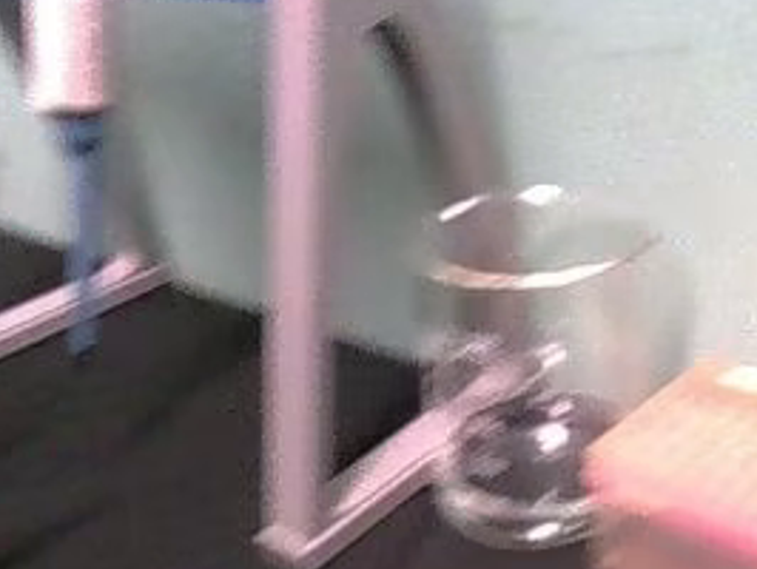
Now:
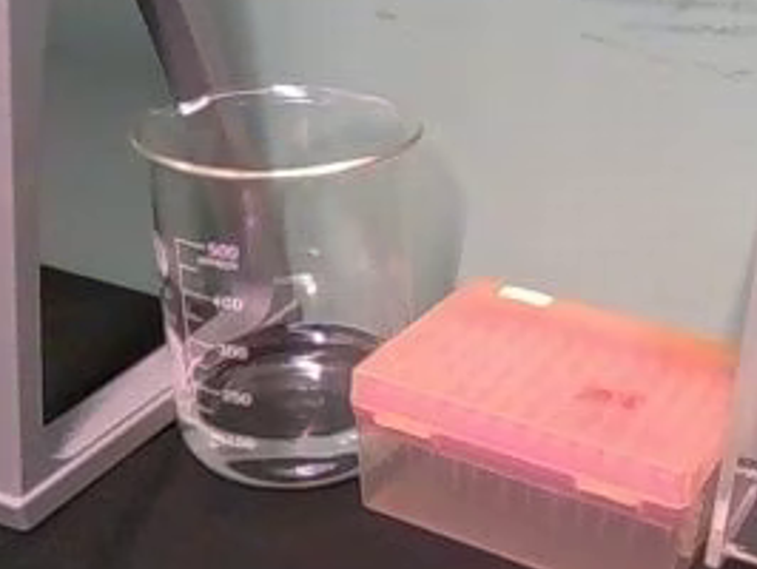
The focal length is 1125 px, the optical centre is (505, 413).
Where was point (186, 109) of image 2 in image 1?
[450, 214]
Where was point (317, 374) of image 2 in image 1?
[561, 441]
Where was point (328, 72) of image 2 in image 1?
[578, 173]
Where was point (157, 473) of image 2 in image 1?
[419, 527]
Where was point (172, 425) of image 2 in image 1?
[433, 483]
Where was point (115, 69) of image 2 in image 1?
[392, 170]
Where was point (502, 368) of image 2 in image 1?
[723, 450]
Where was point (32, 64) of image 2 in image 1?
[331, 188]
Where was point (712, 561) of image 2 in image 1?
out of view
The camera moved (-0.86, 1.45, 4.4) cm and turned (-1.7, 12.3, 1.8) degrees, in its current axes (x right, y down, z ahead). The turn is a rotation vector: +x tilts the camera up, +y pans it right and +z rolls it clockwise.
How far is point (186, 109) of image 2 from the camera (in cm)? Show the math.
Match in image 1: (450, 214)
Lens distortion: small
With the camera's turn undone = (450, 214) rotated by (1.7, -12.3, -1.8) degrees = (193, 177)
Shift in y = 177 − 109 = 68 px
Pixels from centre = 177 − 413 = -236 px
Depth = (focal length × move down − pixels from centre × move ahead) ÷ shift = (1125 × 1.45 − (-236) × 4.4) ÷ 68 = (1631.25 − (-1038.4)) ÷ 68 = 2669.65 ÷ 68 = 39.3 cm
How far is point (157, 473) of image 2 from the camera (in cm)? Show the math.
Match in image 1: (419, 527)
Lens distortion: small
With the camera's turn undone = (419, 527) rotated by (1.7, -12.3, -1.8) degrees = (172, 504)
Shift in y = 504 − 473 = 31 px
Pixels from centre = 504 − 413 = 91 px
Depth = (focal length × move down − pixels from centre × move ahead) ÷ shift = (1125 × 1.45 − 91 × 4.4) ÷ 31 = (1631.25 − 400.4) ÷ 31 = 1230.85 ÷ 31 = 39.7 cm
